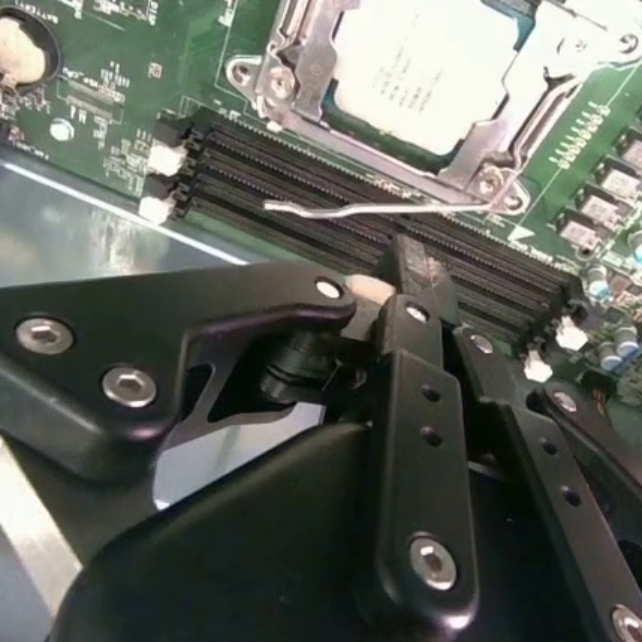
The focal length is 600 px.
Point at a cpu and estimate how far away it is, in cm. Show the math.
Pixel: (416, 59)
Endpoints: (342, 21), (499, 99)
Size in the image = √((499 - 342)² + (99 - 21)²) = 175 px
Actual size ≈ 4.8 cm
Depth = focal length · actual size / size in the image = 600 · 4.8 / 175 = 16.5 cm
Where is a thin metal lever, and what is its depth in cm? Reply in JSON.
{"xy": [373, 210], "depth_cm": 20.3}
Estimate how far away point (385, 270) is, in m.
0.155
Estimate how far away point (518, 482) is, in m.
0.091
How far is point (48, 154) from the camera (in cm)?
21.0
